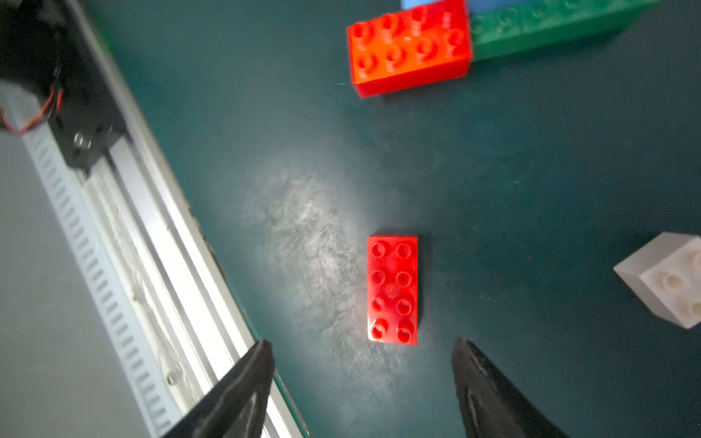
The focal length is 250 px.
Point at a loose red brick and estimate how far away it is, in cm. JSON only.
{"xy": [393, 289], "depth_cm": 15.9}
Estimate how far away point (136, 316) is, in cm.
23.1
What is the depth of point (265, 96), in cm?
20.0
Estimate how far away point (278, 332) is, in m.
0.199
